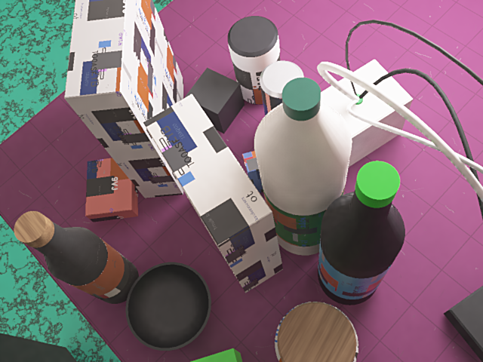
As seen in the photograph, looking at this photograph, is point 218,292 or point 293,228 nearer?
point 293,228

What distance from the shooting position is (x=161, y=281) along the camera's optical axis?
2.152 ft

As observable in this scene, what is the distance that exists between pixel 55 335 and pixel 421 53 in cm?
126.9

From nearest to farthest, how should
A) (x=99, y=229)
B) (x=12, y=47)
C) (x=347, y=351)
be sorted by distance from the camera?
(x=347, y=351) → (x=99, y=229) → (x=12, y=47)

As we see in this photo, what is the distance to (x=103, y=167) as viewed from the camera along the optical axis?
2.328 feet

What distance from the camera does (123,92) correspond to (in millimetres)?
480

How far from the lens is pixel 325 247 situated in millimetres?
471

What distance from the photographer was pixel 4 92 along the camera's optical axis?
1.868m

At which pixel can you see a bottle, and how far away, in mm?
(361,236), 425 mm

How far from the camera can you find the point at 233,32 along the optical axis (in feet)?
2.159

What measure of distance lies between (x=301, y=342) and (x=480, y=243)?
0.284m

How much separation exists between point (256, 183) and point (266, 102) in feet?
0.354

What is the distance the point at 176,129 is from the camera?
49.8 centimetres

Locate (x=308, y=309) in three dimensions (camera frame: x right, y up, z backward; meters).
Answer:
(0.068, -0.130, -0.515)

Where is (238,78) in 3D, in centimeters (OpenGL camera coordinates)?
(-0.4, 14.3, -70.7)

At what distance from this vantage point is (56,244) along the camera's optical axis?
484 millimetres

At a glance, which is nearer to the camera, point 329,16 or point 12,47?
point 329,16

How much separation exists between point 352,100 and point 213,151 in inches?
9.17
